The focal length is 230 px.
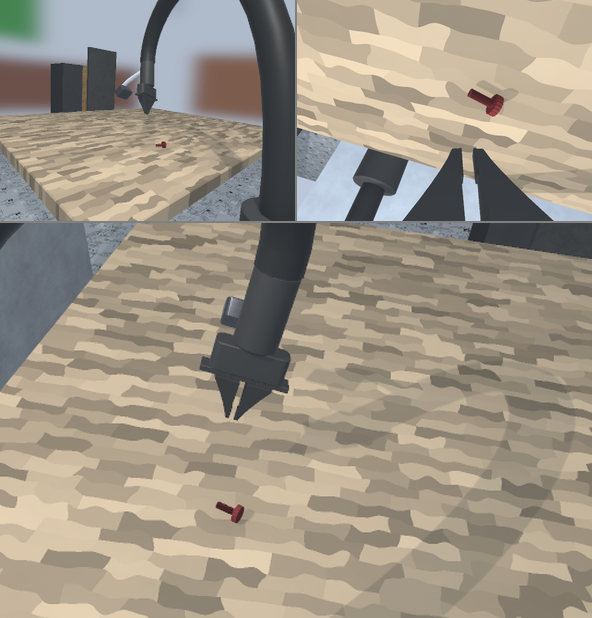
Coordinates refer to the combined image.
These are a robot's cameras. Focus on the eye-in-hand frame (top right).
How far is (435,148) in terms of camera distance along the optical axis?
30.0cm

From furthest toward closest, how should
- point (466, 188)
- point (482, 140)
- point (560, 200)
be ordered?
point (466, 188) → point (560, 200) → point (482, 140)

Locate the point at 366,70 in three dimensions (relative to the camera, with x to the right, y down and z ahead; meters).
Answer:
(-0.074, -0.038, 0.216)

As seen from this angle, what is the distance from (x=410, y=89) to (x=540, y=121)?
0.127m

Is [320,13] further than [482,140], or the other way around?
[482,140]

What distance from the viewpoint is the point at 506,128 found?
230mm

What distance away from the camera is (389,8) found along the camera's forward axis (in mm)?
159

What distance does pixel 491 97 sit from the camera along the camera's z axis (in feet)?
0.660

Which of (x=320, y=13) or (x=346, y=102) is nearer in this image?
(x=320, y=13)

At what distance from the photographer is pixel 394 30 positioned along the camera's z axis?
172 mm

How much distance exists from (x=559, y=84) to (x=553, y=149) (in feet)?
0.307

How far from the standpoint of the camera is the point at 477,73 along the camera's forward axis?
0.185 m

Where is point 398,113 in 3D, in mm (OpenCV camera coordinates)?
(-52, 3, 258)

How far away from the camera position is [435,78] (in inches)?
7.90

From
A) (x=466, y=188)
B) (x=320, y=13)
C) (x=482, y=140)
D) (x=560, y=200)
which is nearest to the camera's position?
(x=320, y=13)

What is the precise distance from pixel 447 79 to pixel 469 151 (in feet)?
0.401

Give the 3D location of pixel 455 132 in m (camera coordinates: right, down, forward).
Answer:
(0.012, 0.026, 0.260)

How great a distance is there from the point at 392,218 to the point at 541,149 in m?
0.485

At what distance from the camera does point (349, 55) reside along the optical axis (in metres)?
0.205

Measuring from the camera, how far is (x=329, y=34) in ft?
0.632

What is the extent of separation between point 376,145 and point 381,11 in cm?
22.4

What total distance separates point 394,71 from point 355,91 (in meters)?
0.067
